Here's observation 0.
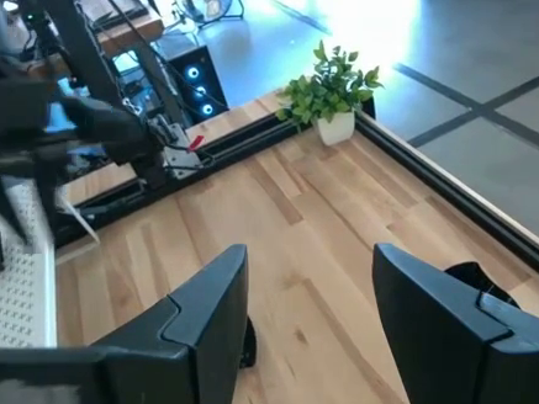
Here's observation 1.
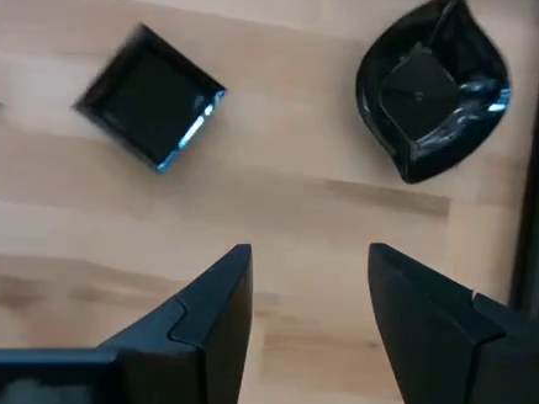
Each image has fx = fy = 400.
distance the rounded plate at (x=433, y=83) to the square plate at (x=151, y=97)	0.16 m
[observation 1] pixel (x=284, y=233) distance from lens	0.24 m
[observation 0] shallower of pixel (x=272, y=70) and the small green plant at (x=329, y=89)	The small green plant at (x=329, y=89)
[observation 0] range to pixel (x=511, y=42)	2.41 m
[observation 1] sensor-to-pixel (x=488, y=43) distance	0.22 m
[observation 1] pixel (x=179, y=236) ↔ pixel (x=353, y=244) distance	0.11 m
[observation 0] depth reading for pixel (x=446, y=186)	0.57 m
